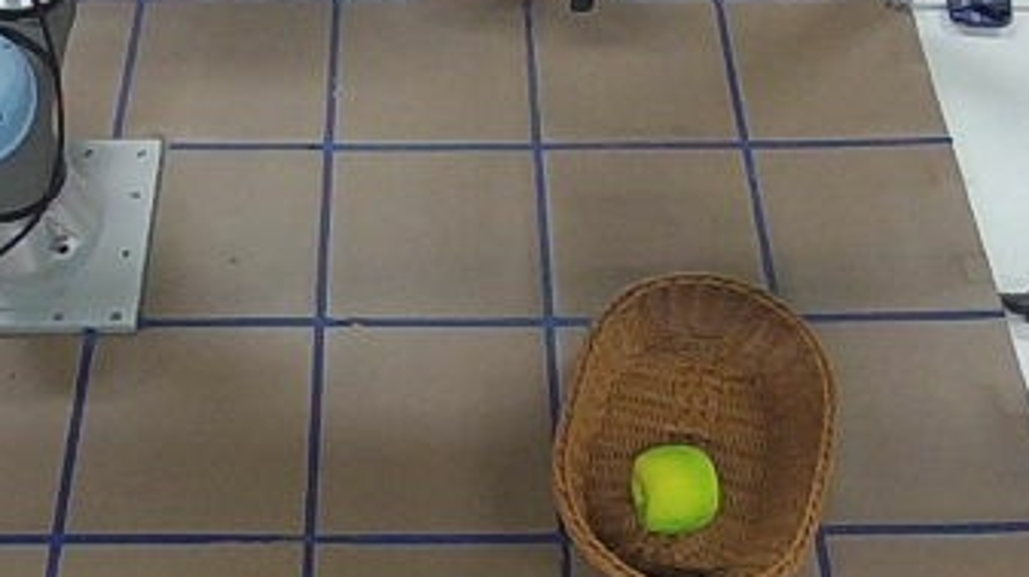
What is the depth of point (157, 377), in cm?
115.2
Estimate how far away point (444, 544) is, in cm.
106.0
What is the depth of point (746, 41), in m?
1.386
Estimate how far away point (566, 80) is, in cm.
135.0
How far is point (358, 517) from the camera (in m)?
1.077
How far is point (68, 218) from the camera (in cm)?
116.6
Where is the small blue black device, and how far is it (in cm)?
(963, 7), 149.6 cm
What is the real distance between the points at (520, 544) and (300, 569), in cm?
20.8
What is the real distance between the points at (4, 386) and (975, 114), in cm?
121.2
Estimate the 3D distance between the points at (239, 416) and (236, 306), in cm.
12.9
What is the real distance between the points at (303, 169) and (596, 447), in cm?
47.6
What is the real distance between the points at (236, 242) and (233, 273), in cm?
3.9
